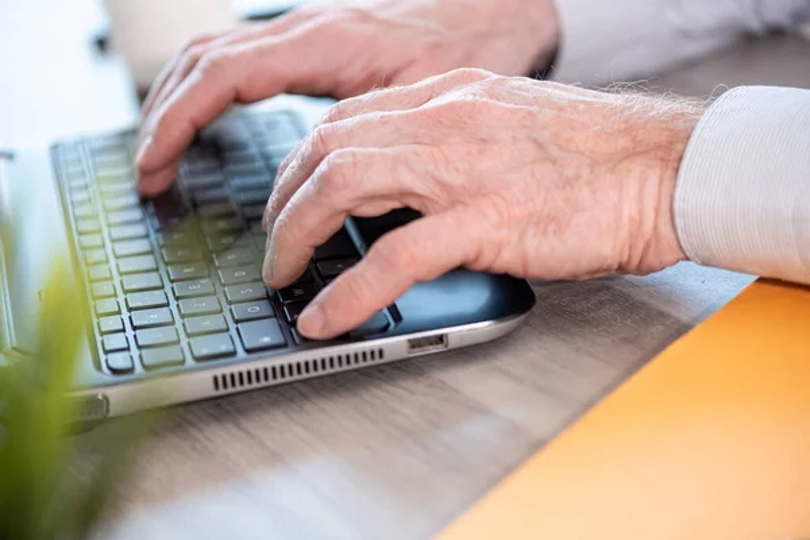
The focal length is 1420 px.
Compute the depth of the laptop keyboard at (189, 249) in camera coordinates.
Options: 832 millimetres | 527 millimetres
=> 527 millimetres
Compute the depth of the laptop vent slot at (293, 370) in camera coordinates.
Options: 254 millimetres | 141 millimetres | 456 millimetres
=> 456 millimetres
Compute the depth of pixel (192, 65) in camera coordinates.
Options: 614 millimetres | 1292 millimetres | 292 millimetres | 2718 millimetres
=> 614 millimetres
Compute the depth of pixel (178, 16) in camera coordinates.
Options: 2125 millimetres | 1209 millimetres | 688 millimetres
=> 688 millimetres
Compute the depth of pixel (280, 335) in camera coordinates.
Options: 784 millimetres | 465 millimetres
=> 465 millimetres
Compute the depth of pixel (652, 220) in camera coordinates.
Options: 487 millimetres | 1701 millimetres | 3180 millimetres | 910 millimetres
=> 487 millimetres
